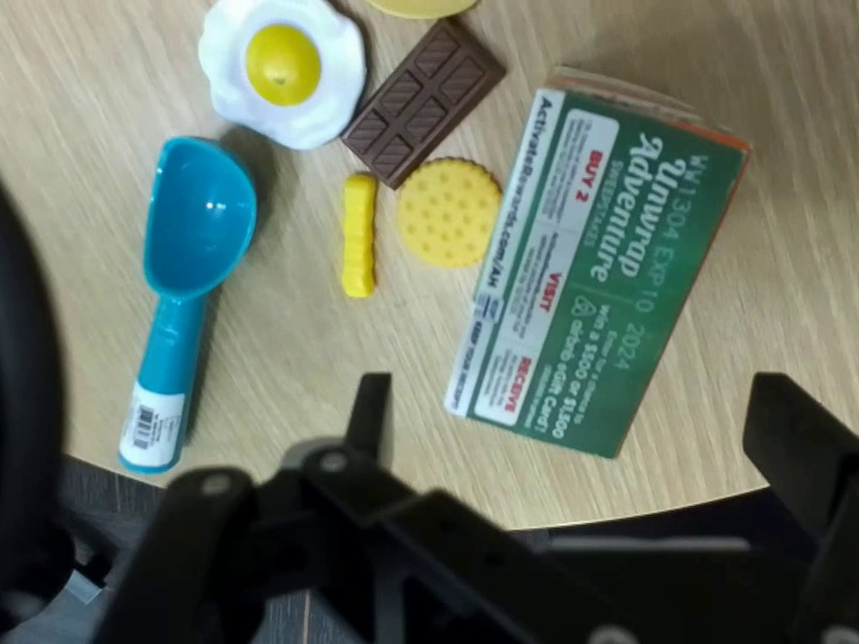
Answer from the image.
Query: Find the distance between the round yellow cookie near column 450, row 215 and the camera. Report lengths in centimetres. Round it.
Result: 28
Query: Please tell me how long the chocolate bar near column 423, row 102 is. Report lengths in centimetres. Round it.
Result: 7
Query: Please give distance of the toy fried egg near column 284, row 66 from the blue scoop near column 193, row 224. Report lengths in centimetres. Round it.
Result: 8
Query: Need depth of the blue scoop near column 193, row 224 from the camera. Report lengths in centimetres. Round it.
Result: 28
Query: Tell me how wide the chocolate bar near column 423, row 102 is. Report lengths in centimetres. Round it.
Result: 3
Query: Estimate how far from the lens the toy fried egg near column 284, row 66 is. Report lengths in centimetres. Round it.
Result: 26
